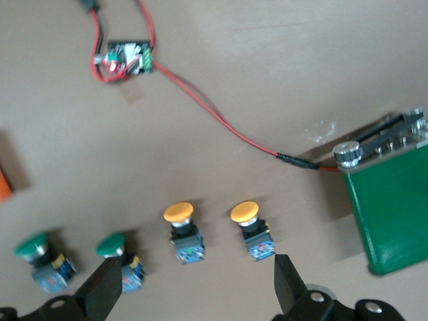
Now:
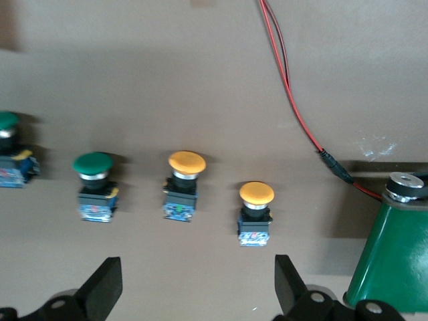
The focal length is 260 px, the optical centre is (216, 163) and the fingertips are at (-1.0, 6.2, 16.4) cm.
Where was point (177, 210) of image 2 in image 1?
[189, 253]
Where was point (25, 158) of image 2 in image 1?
[62, 262]
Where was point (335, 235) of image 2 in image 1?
[336, 217]
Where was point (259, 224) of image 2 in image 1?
[260, 236]
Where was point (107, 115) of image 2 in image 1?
[106, 203]
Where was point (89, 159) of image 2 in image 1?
[106, 242]
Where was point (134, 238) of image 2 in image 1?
[170, 293]
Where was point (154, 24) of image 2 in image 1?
[110, 126]
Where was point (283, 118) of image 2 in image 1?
[234, 145]
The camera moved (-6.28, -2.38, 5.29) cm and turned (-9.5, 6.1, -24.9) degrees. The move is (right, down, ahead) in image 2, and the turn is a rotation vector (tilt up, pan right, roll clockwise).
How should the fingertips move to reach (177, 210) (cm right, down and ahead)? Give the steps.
Match in image 1: (189, 253)
Lens distortion: small
With the camera's turn undone = (189, 253) rotated by (9.5, -6.1, 24.9) degrees = (137, 185)
Parallax in x = 137 − 177 = -40 px
Pixels from centre = 137 − 216 = -79 px
Depth = (focal length × move right − pixels from centre × move ahead) / parallax = (260 × (-6.28) − (-79) × 5.29) / (-40) = (-1632.8 − (-417.91)) / (-40) = -1214.89 / (-40) = 30.4 cm
Right of the camera = (x − centre x) × depth / focal length = (177 − 216) × 30.4 / 260 = -4.6 cm
Down from the camera = (y − centre y) × depth / focal length = (210 − 163) × 30.4 / 260 = 5.5 cm
Offset = (right, down, depth) − fingertips = (-4.6, 5.5, 30.4) − (-1.0, 6.2, 16.4) = (-3.6, -0.7, 14.0) cm
Between the fingers? no
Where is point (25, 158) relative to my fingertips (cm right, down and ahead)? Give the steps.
Match in image 1: (62, 262)
Lens distortion: small
With the camera's turn undone = (62, 262) rotated by (9.5, -6.1, 24.9) degrees = (7, 140)
Parallax in x = 7 − 25 = -18 px
Pixels from centre = 7 − 216 = -209 px
Depth = (focal length × move right − pixels from centre × move ahead) / parallax = (260 × (-6.28) − (-209) × 5.29) / (-18) = (-1632.8 − (-1105.61)) / (-18) = -527.19 / (-18) = 29.3 cm
Right of the camera ≈ -21.7 cm
Down from the camera ≈ -0.5 cm
Offset = (right, down, depth) − fingertips = (-21.7, -0.5, 29.3) − (-1.0, 6.2, 16.4) = (-20.7, -6.7, 12.9) cm
Between the fingers? no
